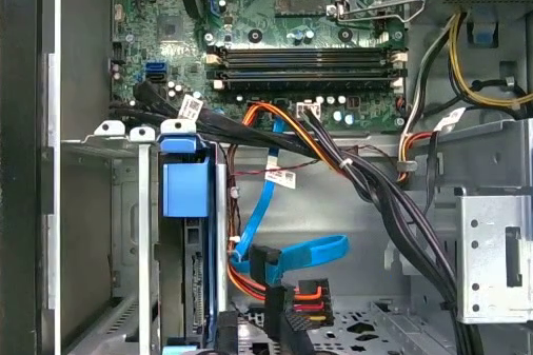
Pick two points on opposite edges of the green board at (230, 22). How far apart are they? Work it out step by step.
Real size ≈ 23.9 cm
Opposite edges: (113, 22), (400, 22)
Size in the image = 400 - 113 = 287 px
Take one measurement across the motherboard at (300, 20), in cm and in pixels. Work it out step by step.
Real size ≈ 24.2 cm
Opposite edges: (112, 18), (404, 22)
Size in the image = √((404 - 112)² + (22 - 18)²) = 292 px
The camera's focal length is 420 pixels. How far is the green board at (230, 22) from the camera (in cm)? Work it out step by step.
Depth = focal length × real size / size in the image = 420 × 23.9 / 287 = 35.0 cm
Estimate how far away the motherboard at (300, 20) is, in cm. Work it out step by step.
Depth = focal length × real size / size in the image = 420 × 24.2 / 292 = 34.8 cm
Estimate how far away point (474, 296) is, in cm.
19.7
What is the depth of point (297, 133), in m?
0.29
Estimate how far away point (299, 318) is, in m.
0.16
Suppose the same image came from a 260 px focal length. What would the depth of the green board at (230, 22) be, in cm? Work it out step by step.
Depth = focal length × real size / size in the image = 260 × 23.9 / 287 = 21.7 cm
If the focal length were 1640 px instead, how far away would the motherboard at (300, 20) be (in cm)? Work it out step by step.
Depth = focal length × real size / size in the image = 1640 × 24.2 / 292 = 135.9 cm
